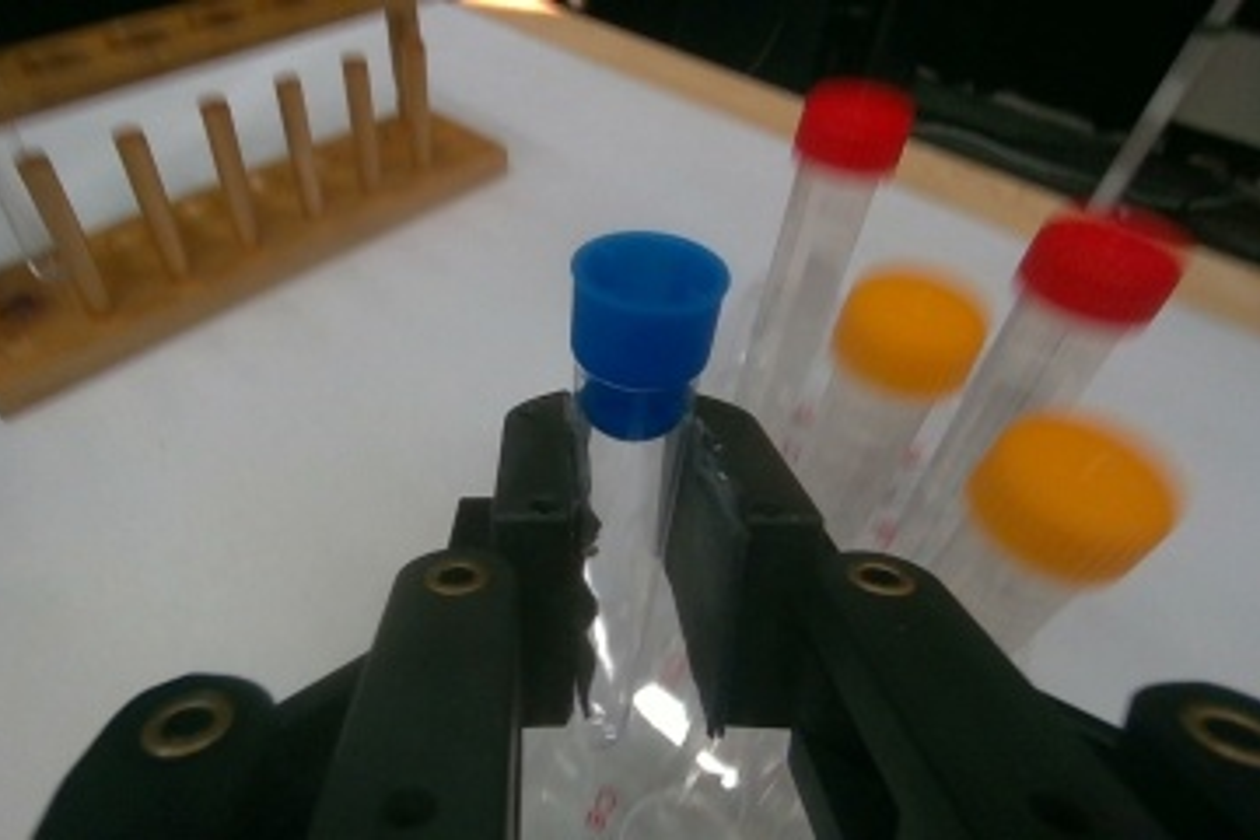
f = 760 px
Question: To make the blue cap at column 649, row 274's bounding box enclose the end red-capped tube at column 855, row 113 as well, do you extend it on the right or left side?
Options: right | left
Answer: right

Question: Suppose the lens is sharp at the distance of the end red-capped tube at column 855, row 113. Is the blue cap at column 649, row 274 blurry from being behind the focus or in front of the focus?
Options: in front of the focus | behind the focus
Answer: in front of the focus

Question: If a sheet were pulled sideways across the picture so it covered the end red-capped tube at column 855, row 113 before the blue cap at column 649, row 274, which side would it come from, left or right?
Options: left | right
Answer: right

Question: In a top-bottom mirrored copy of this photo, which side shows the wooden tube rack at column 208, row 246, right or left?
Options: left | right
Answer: left

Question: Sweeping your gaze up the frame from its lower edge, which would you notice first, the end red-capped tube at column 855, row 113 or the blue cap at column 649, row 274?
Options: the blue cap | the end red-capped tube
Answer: the blue cap

